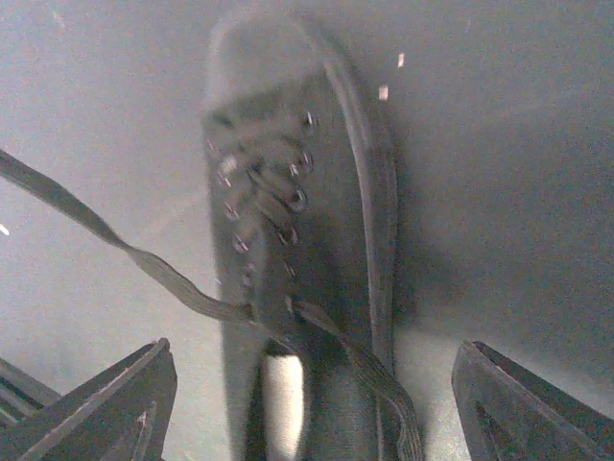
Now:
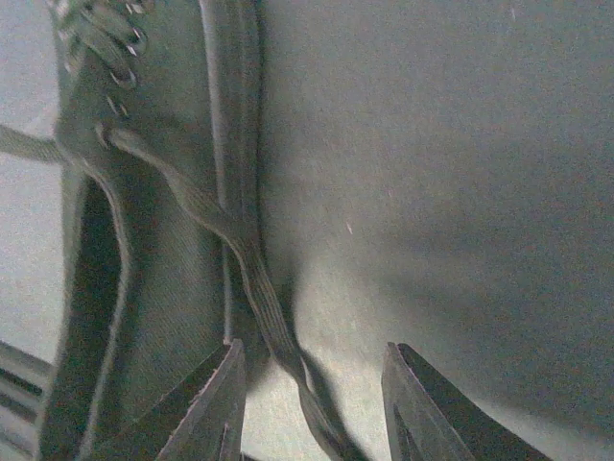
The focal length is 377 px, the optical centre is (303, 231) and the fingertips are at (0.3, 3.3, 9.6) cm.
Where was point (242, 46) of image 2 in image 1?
[386, 203]
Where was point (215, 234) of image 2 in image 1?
[379, 394]
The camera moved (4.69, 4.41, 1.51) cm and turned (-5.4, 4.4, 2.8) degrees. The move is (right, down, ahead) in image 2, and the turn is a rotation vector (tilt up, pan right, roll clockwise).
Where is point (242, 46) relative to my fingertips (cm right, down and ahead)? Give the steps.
Same point in image 1: (386, 203)
Lens distortion: small
With the camera's turn undone = (386, 203) rotated by (5.4, -4.4, -2.8) degrees = (355, 164)
Shift in y = 164 - 46 = 118 px
Pixels from centre = 164 - 231 = -67 px
Depth = (focal length * move down - pixels from centre * move ahead) / shift = (377 * 4.41 - (-67) * 1.51) / 118 = (1662.57 - (-101.17)) / 118 = 1763.74 / 118 = 14.9 cm
Right of the camera = (x - centre x) * depth / focal length = (242 - 303) * 14.9 / 377 = -2.4 cm
Down from the camera = (y - centre y) * depth / focal length = (46 - 231) * 14.9 / 377 = -7.3 cm
Offset = (right, down, depth) - fingertips = (-2.4, -7.3, 14.9) - (0.3, 3.3, 9.6) = (-2.7, -10.6, 5.3) cm
If I closed now, would that point be between the fingertips? no
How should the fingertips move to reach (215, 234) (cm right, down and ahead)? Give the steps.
Same point in image 1: (379, 394)
Lens distortion: small
With the camera's turn undone = (379, 394) rotated by (5.4, -4.4, -2.8) degrees = (354, 349)
Shift in x = 354 - 215 = 139 px
Pixels from centre = 354 - 303 = 51 px
Depth = (focal length * move right - pixels from centre * move ahead) / shift = (377 * 4.69 - 51 * 1.51) / 139 = (1768.13 - 77.01) / 139 = 1691.12 / 139 = 12.2 cm
Right of the camera = (x - centre x) * depth / focal length = (215 - 303) * 12.2 / 377 = -2.8 cm
Down from the camera = (y - centre y) * depth / focal length = (234 - 231) * 12.2 / 377 = 0.1 cm
Offset = (right, down, depth) - fingertips = (-2.8, 0.1, 12.2) - (0.3, 3.3, 9.6) = (-3.1, -3.2, 2.6) cm
If I closed now, would that point be between the fingertips? no
